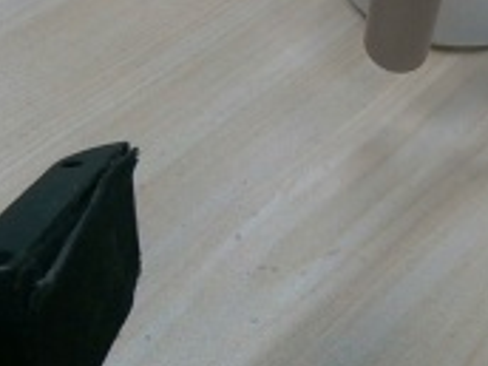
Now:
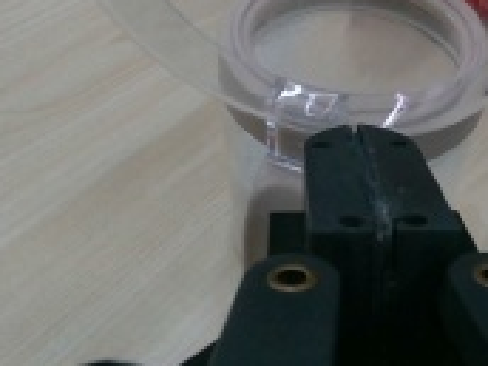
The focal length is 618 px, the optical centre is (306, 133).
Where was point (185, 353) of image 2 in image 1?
[291, 76]
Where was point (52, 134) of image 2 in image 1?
out of view
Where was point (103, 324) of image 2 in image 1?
[207, 48]
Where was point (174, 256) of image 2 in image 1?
out of view
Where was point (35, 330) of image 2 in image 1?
[138, 48]
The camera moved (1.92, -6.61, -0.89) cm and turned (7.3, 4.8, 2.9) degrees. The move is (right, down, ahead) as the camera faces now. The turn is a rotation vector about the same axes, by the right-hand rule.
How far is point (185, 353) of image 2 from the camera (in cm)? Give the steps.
Match in image 1: (291, 76)
Lens distortion: small
Without the rotation = (291, 76) rotated by (-7.3, -4.8, -2.9) degrees = (238, 157)
Shift in y = 157 - 353 = -196 px
Pixels from centre = 157 - 133 = 24 px
Depth = (focal length * move down - pixels from centre * move ahead) / shift = (618 * (-6.61) - 24 * (-0.89)) / (-196) = (-4084.98 - (-21.36)) / (-196) = -4063.62 / (-196) = 20.7 cm
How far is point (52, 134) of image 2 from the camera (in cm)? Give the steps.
Match in image 1: out of view, so can't triangulate
Depth by eye ≈ 27.3 cm
